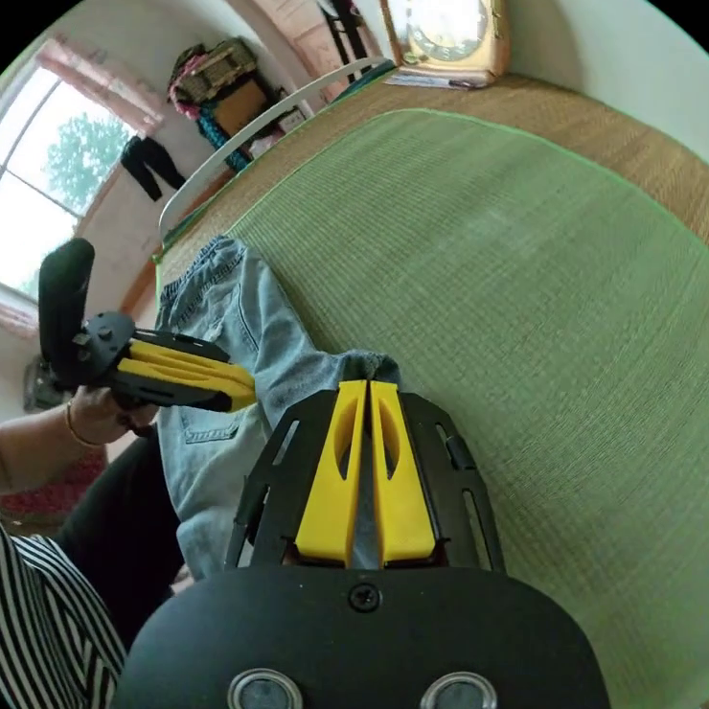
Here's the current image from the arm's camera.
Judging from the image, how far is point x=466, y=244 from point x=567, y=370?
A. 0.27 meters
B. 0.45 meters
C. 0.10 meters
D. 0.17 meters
D
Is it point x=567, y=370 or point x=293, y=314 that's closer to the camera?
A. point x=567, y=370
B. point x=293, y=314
A
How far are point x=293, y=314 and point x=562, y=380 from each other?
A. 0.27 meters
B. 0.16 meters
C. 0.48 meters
A
